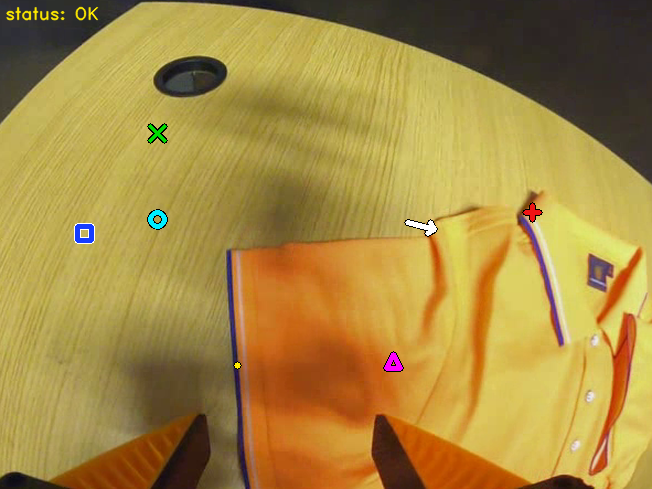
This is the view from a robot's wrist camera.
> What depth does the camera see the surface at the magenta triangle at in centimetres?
17.5cm
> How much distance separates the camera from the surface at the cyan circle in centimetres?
17.8cm
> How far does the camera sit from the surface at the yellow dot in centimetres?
15.9cm
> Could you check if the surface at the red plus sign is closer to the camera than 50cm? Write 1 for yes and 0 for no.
1
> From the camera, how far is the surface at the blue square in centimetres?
16.6cm
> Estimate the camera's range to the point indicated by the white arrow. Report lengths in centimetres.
21.0cm
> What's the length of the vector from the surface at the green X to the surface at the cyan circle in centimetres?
7.2cm
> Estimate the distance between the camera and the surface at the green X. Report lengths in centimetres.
19.9cm
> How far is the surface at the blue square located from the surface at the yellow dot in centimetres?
12.1cm
